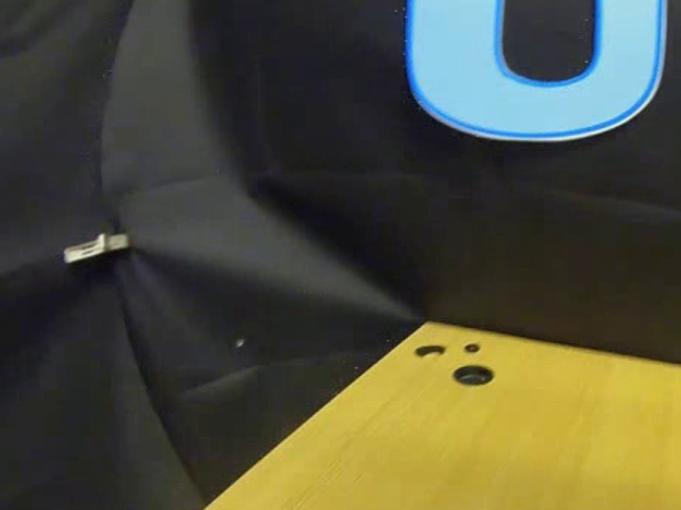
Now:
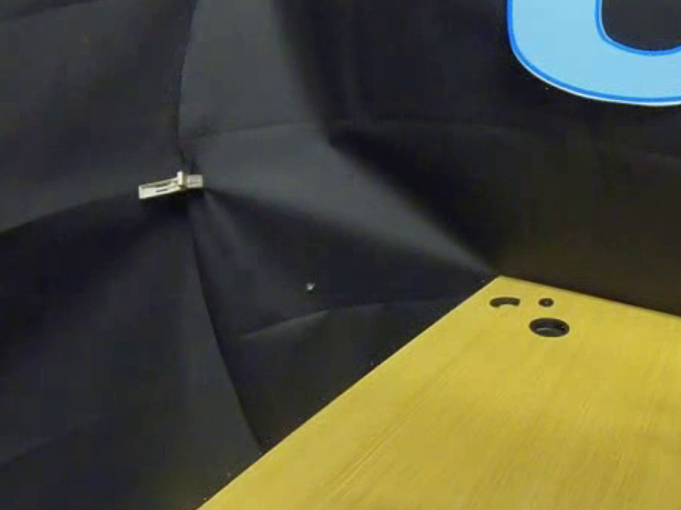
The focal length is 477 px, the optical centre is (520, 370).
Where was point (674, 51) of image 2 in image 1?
[576, 79]
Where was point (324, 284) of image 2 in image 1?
[252, 339]
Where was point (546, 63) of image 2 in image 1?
[446, 103]
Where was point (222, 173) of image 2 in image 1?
[146, 232]
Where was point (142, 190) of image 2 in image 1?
[68, 253]
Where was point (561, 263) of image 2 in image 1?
[485, 306]
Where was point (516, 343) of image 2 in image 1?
[442, 391]
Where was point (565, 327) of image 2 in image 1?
[490, 373]
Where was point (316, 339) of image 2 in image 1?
[249, 393]
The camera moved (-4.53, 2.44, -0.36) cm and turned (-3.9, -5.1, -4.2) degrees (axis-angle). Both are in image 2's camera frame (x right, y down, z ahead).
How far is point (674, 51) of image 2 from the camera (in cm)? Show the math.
In image 1: (576, 79)
Lens distortion: too large to triangulate
Depth ~ 40.6 cm
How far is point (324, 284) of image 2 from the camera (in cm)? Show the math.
In image 1: (252, 339)
Lens distortion: too large to triangulate
Depth ~ 72.2 cm
